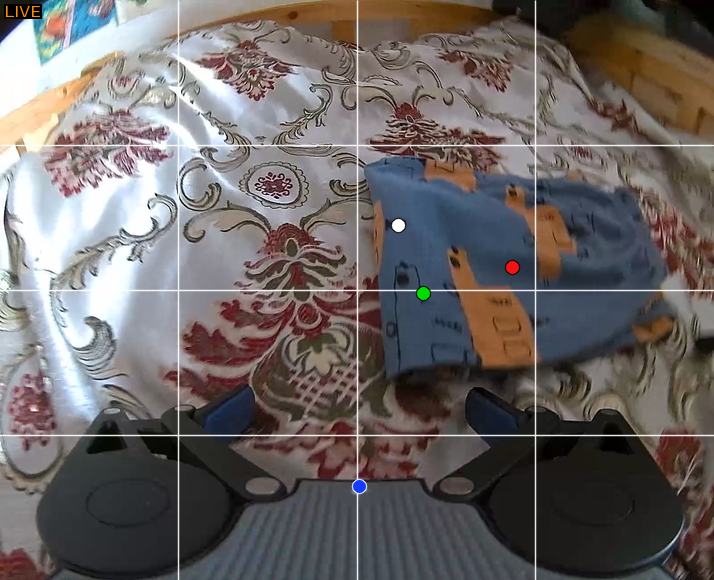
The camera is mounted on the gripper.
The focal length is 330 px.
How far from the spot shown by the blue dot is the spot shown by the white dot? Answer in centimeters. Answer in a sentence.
The real-world distance between the spot shown by the white dot and the spot shown by the blue dot is approximately 15.7 centimeters.
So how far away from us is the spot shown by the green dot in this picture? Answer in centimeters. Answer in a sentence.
Relative to the camera, the spot shown by the green dot sits at a depth of 16.1 centimeters.
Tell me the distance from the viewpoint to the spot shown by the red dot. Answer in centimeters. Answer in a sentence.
The z-distance from the camera to the spot shown by the red dot is 17.9 centimeters.
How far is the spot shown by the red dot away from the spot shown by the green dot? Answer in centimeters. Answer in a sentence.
A straight line from the spot shown by the red dot to the spot shown by the green dot would be 6.4 centimeters long.
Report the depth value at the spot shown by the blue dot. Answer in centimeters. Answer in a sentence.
The photo places the spot shown by the blue dot at a depth of 6.0 centimeters.
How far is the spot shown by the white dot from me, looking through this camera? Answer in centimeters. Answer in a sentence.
The camera sees the spot shown by the white dot at a depth of 19.1 centimeters.
